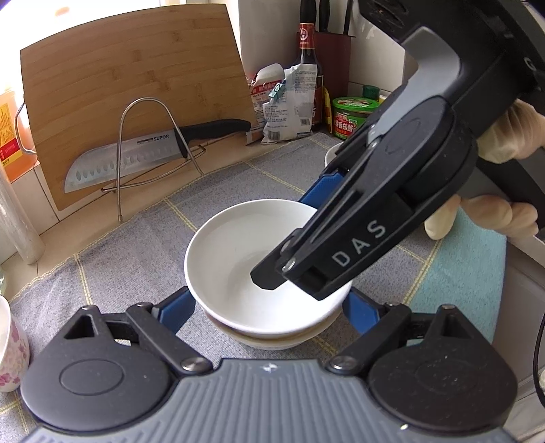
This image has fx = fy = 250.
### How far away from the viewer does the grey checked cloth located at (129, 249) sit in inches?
about 10.8 inches

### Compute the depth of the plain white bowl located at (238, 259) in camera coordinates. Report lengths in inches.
about 7.5 inches

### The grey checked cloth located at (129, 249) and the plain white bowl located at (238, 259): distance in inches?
about 6.6 inches

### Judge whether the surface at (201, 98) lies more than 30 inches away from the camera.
no

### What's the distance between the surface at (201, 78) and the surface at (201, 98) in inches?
about 1.4 inches

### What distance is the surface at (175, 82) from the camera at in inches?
about 12.4 inches

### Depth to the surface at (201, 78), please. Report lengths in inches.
about 13.5 inches

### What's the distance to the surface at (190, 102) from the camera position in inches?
about 13.4 inches

